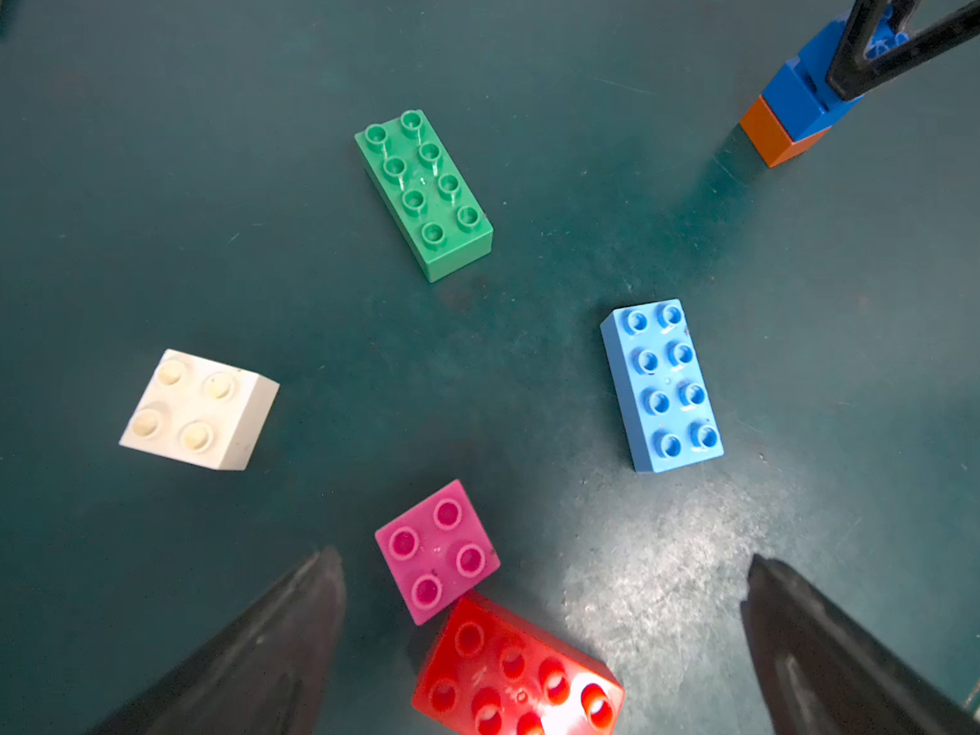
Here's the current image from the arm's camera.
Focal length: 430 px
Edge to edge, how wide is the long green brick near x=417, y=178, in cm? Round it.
Somewhere near 3 centimeters.

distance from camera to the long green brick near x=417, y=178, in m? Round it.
It's roughly 0.18 meters from the lens.

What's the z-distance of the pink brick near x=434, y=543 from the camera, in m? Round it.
The pink brick near x=434, y=543 sits about 0.14 meters away.

